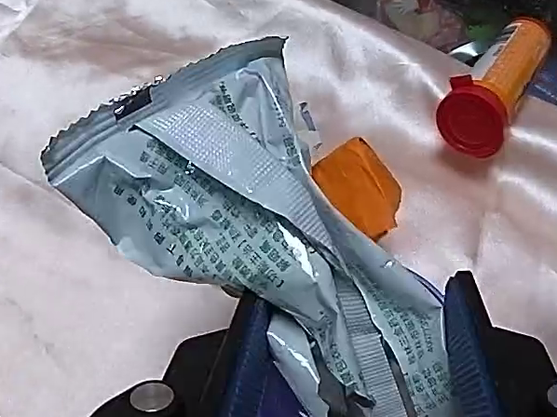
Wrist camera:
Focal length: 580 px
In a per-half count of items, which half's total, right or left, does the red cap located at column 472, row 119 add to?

right

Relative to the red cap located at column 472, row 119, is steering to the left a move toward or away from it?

away from

